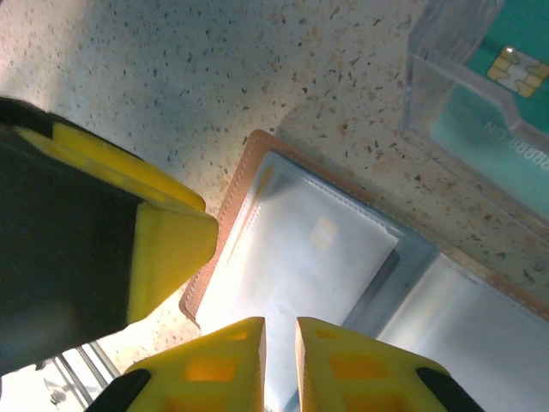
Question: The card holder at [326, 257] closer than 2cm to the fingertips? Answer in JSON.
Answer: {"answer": false}

